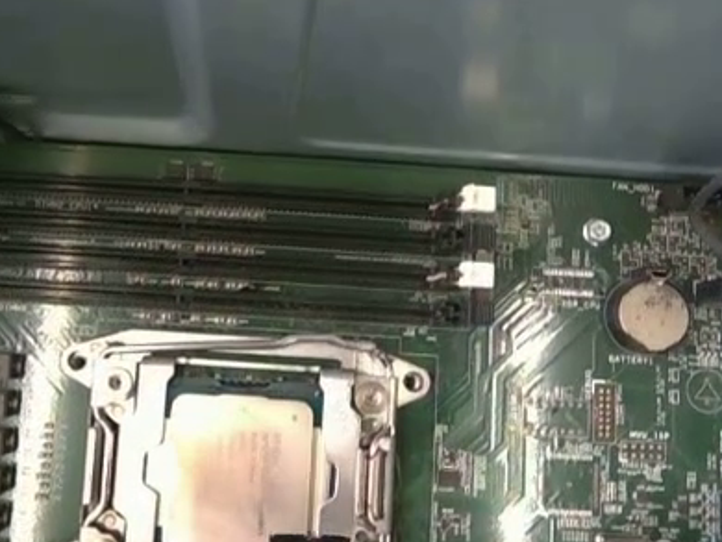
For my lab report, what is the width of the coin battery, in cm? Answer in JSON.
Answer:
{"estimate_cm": 2.3}
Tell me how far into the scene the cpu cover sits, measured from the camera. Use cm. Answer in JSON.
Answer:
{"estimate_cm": 19.8}
